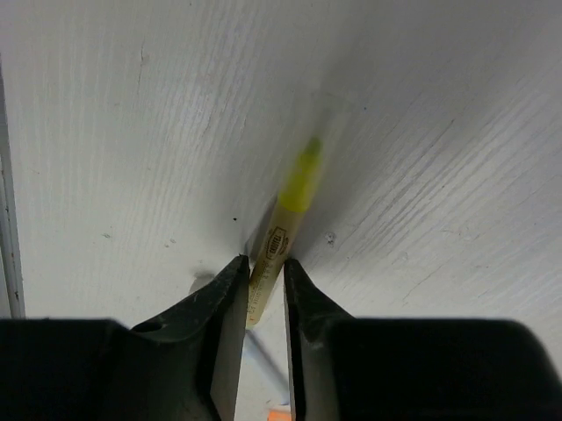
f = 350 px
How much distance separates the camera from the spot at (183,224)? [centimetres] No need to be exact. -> 15 cm.
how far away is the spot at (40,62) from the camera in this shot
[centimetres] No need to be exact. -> 12 cm.
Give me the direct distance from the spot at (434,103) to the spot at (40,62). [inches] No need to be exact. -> 5 in.
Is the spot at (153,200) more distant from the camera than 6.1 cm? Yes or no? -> Yes.
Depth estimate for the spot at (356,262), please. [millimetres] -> 145 mm.
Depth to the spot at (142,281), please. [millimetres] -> 188 mm.
